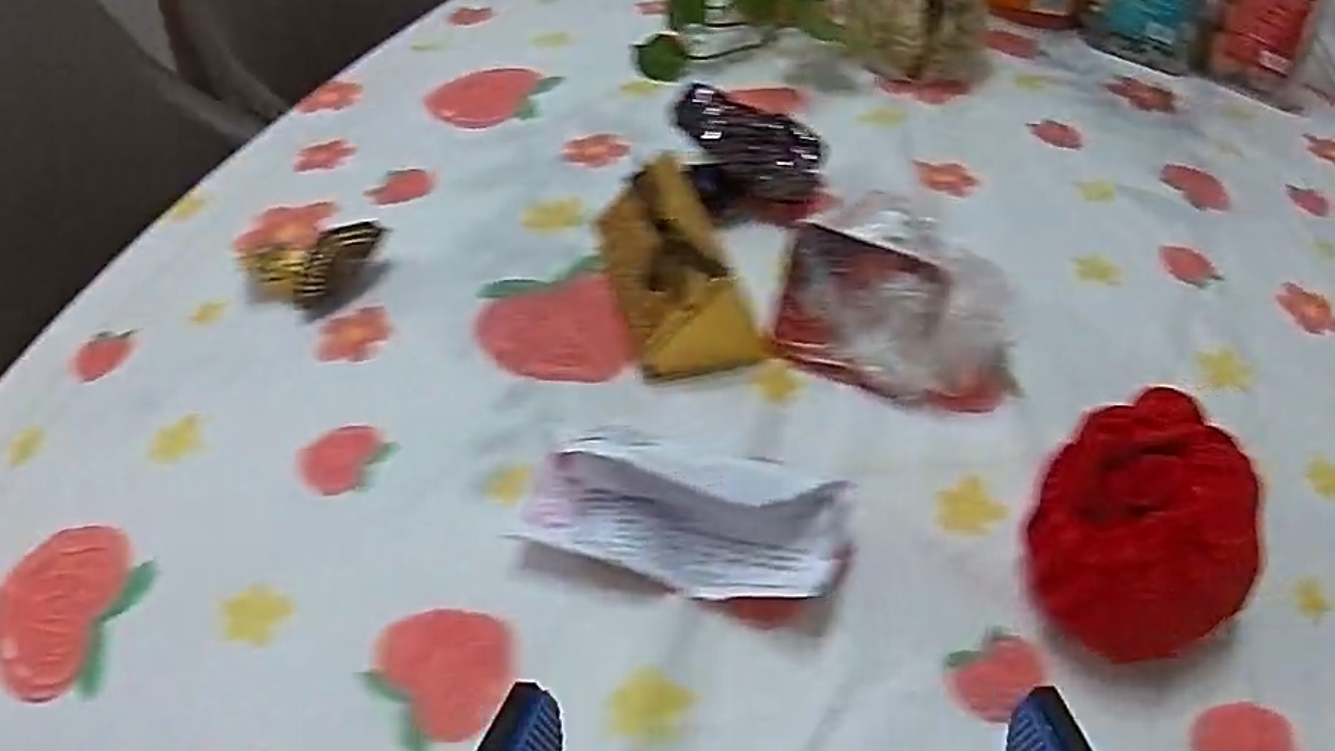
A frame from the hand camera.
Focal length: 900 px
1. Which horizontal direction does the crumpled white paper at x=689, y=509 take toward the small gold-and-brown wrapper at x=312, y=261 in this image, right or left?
Left
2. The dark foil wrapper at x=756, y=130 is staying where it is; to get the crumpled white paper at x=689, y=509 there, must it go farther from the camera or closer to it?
Farther
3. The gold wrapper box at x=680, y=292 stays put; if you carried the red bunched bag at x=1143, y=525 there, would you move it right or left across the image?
Left
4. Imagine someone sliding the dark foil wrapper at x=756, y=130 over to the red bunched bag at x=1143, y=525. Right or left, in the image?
Right
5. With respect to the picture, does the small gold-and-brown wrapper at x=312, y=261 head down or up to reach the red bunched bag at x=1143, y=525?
Down
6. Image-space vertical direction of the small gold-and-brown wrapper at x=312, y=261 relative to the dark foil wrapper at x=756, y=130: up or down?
Down
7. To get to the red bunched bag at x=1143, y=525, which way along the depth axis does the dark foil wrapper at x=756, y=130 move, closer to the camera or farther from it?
Closer
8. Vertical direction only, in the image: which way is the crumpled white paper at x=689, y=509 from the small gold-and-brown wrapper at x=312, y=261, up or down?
Down
